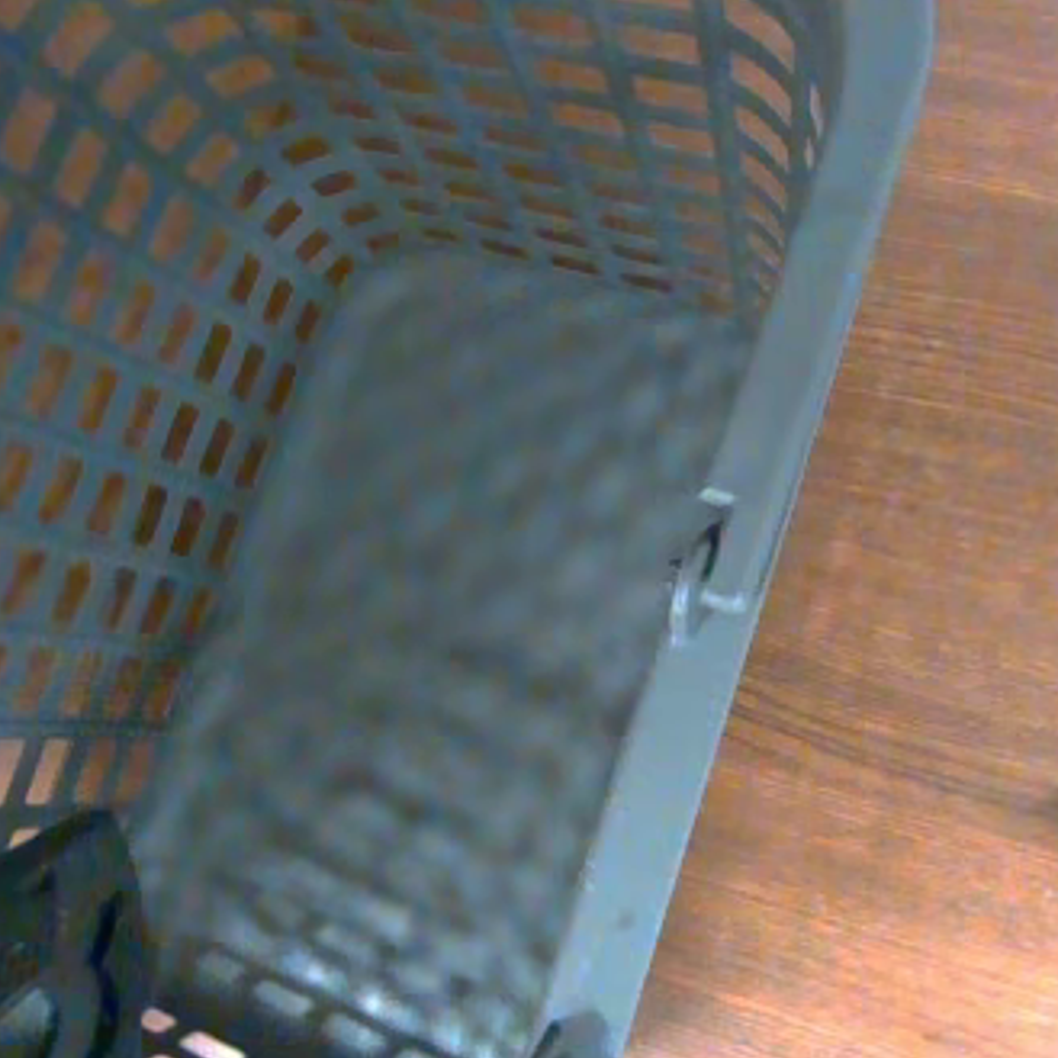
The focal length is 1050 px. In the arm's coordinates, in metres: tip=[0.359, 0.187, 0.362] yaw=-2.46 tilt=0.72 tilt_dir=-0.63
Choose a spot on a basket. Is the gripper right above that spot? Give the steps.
Basket: pixel (258, 255)
Where the gripper would land: (836, 775)
Offset right in the picture ≈ -0.238 m
Offset up in the picture ≈ 0.218 m
Picture right, in the arm's axes = (cos(yaw), sin(yaw)) = (cos(-2.46), sin(-2.46)) = (-0.777, -0.630)
Picture up, in the arm's axes = (-sin(yaw), cos(yaw)) = (0.630, -0.777)
Move = offset right × picture right + offset up × picture up = -0.238 × (-0.777, -0.630) + 0.218 × (0.630, -0.777) = (0.322, -0.019) m
Target = tip + move = (0.359, 0.187) + (0.322, -0.019) = (0.681, 0.168) m
Distance to move = √(0.322² + (-0.019)²) = 0.323 m
Lined up (within 0.02 m)? 0.323 ≥ 0.02, so no
